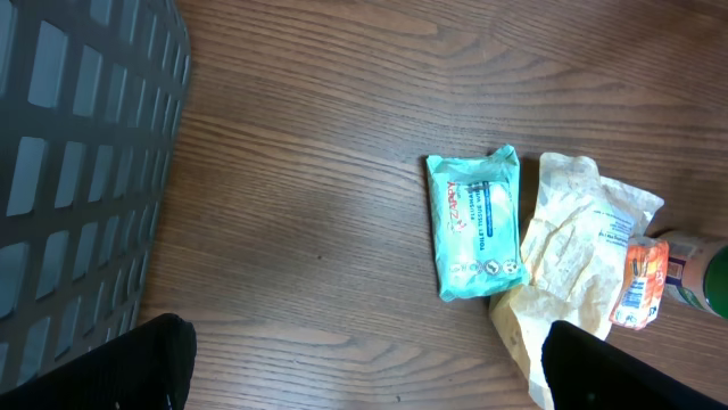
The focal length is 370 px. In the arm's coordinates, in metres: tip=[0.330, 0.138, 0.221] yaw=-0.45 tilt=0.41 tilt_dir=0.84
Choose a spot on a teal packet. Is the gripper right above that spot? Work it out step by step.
Teal packet: pixel (473, 183)
Where the gripper would land: (333, 227)
Offset right in the picture: about 0.114 m
Offset up in the picture: about 0.040 m
Picture right, in the arm's axes = (cos(yaw), sin(yaw)) = (cos(-0.45), sin(-0.45)) = (0.900, -0.435)
Picture up, in the arm's axes = (-sin(yaw), cos(yaw)) = (0.435, 0.900)
Move = offset right * picture right + offset up * picture up = 0.114 * (0.900, -0.435) + 0.040 * (0.435, 0.900) = (0.120, -0.014) m
Target = tip + move = (0.330, 0.138) + (0.120, -0.014) = (0.450, 0.124) m
Distance to move = sqrt(0.120^2 + (-0.014)^2) = 0.121 m
Lined up (within 0.02 m)? 0.121 >= 0.02, so no
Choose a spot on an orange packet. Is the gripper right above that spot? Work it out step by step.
Orange packet: pixel (648, 251)
Where the gripper would land: (333, 227)
Offset right in the picture: about 0.262 m
Offset up in the picture: about -0.016 m
Picture right, in the arm's axes = (cos(yaw), sin(yaw)) = (cos(-0.45), sin(-0.45)) = (0.900, -0.435)
Picture up, in the arm's axes = (-sin(yaw), cos(yaw)) = (0.435, 0.900)
Move = offset right * picture right + offset up * picture up = 0.262 * (0.900, -0.435) + (-0.016) * (0.435, 0.900) = (0.229, -0.128) m
Target = tip + move = (0.330, 0.138) + (0.229, -0.128) = (0.559, 0.010) m
Distance to move = sqrt(0.229^2 + (-0.128)^2) = 0.262 m
Lined up (within 0.02 m)? 0.262 >= 0.02, so no
